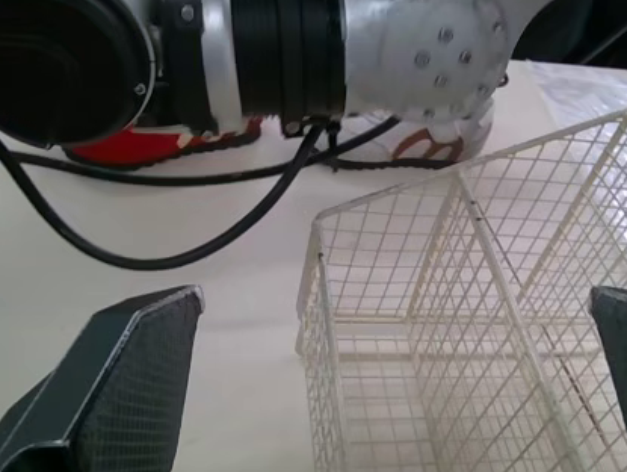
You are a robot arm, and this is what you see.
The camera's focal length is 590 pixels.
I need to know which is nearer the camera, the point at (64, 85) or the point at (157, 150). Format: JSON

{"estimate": "point at (64, 85)"}

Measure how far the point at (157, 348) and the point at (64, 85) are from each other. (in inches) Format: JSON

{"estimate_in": 5.7}

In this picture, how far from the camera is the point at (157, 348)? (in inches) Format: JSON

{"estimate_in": 3.3}

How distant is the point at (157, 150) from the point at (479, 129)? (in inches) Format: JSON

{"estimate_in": 10.3}

